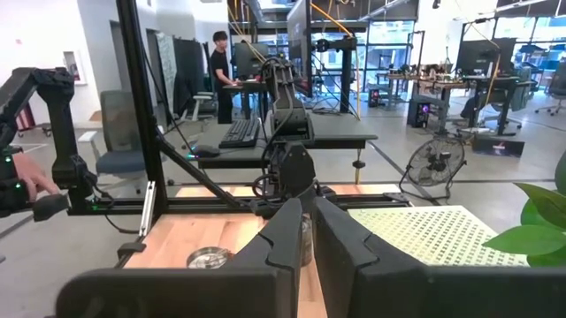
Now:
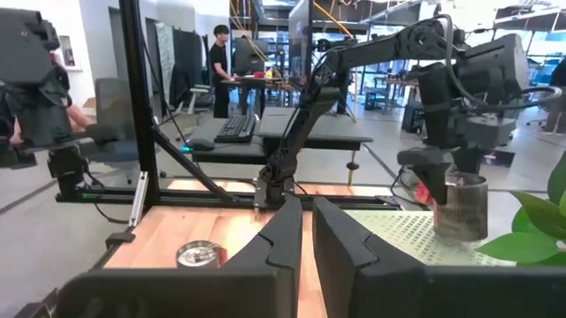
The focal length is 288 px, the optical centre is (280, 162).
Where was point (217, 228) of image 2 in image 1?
[226, 233]
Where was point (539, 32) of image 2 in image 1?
[542, 18]
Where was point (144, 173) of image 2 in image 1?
[151, 183]
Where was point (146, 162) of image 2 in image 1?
[153, 172]
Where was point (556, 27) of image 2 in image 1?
[560, 12]
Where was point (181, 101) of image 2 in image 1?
[185, 109]
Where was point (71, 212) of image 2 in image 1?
[82, 225]
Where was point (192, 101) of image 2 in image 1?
[196, 108]
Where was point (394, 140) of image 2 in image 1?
[400, 135]
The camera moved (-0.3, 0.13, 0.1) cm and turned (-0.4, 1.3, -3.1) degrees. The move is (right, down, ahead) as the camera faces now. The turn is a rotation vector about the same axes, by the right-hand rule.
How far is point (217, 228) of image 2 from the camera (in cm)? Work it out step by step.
Match in image 1: (226, 233)
Lens distortion: small
Corrected for the turn = (226, 233) rotated by (0.4, -1.3, 3.1) degrees = (216, 228)
Disparity in x = 216 - 217 = -1 px, too small to triangulate
Depth: about 74.4 cm
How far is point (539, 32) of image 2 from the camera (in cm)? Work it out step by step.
Match in image 1: (542, 18)
Lens distortion: small
Corrected for the turn = (542, 18) rotated by (0.4, -1.3, 3.1) degrees = (538, 32)
Disparity in x = 538 - 539 = -1 px, too small to triangulate
Depth: about 474.3 cm
